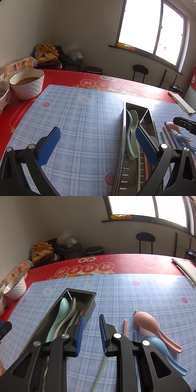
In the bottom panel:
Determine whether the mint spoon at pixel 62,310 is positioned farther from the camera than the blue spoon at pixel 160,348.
Yes.
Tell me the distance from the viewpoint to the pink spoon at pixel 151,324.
Roughly 16 cm.
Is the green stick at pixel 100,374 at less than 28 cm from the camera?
Yes.
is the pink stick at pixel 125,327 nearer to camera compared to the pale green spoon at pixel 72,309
Yes.
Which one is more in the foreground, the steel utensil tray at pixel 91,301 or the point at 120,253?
Should be the steel utensil tray at pixel 91,301.
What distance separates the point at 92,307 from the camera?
It's roughly 22 cm from the lens.
